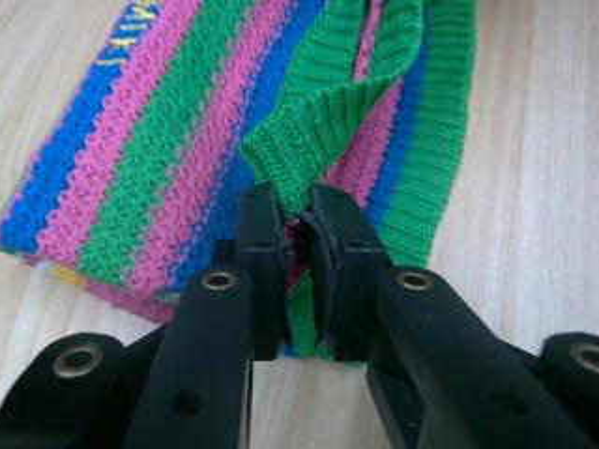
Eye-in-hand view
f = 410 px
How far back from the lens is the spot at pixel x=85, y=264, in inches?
4.1 in
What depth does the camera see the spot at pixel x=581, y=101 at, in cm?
14.4 cm
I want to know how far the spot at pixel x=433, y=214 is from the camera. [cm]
13.1 cm
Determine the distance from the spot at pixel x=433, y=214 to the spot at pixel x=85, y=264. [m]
0.103 m
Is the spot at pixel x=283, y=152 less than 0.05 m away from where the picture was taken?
no
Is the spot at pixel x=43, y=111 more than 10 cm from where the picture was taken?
yes
